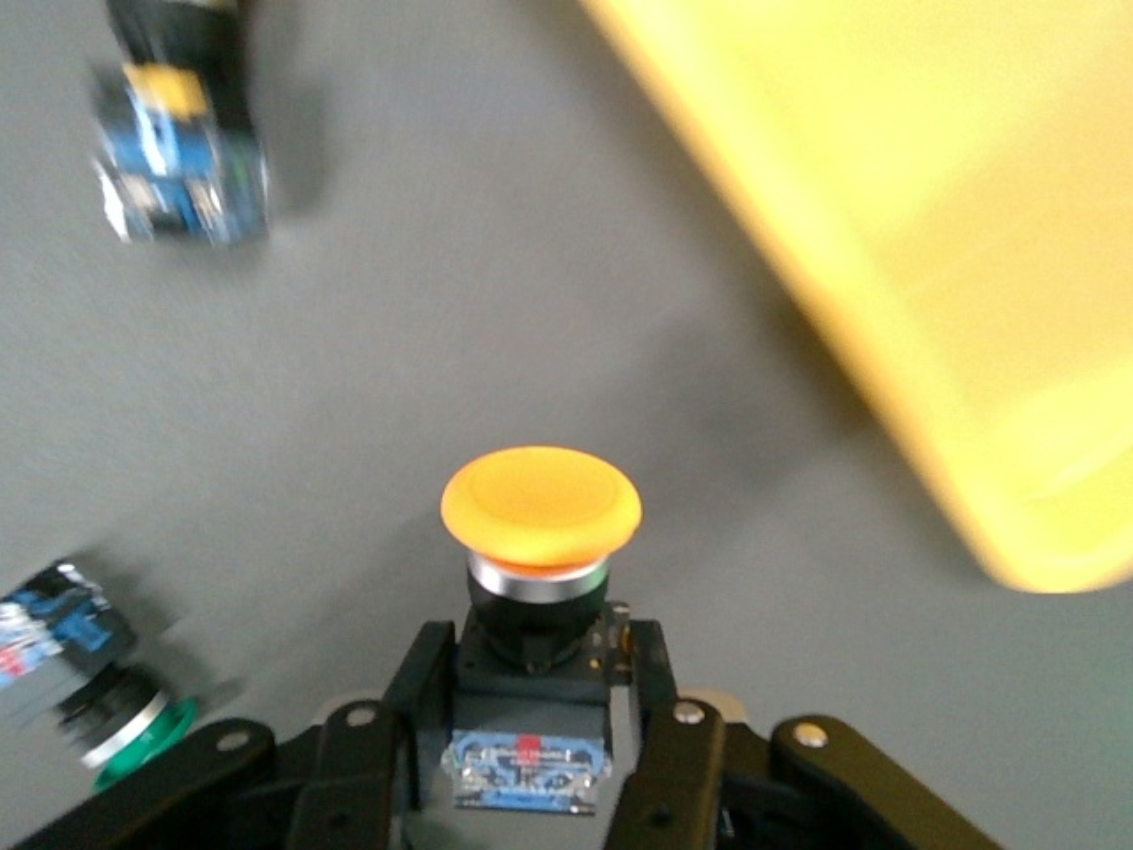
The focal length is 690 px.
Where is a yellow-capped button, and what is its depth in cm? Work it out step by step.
Position in the image: (528, 505)
Edges: (441, 508), (639, 508)
Apparent size = 639 - 441 = 198 px
Physical size ≈ 3.9 cm
Depth = focal length · physical size / apparent size = 690 · 3.9 / 198 = 13.6 cm
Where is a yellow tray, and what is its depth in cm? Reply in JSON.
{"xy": [923, 158], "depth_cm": 21.4}
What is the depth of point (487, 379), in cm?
22.8
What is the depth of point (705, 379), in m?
0.235
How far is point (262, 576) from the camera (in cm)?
24.5
